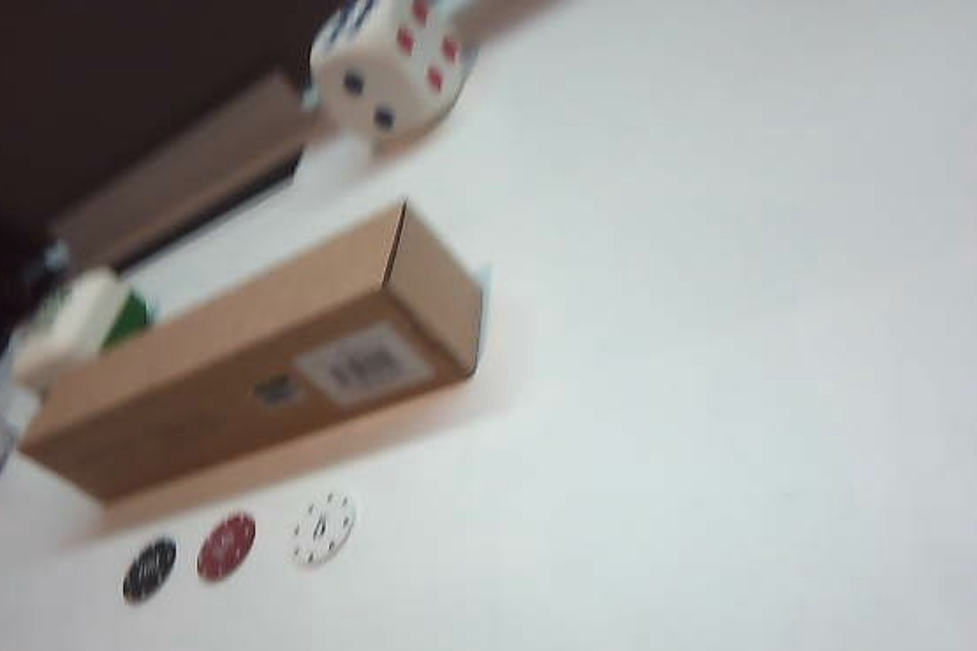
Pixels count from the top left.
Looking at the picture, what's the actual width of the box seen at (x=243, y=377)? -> About 0.088 m
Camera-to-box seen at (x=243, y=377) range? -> About 0.401 m
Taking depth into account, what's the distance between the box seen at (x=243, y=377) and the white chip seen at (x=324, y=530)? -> About 0.091 m
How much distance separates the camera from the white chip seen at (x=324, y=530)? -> About 0.372 m
